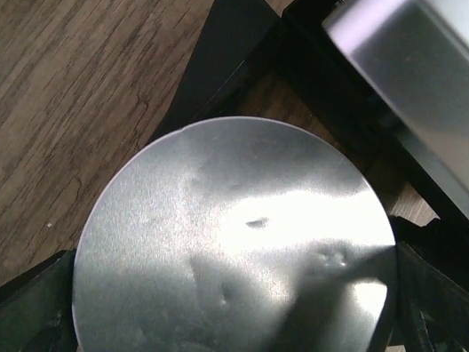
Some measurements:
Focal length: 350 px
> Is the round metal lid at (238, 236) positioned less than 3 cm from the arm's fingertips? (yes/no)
Yes.
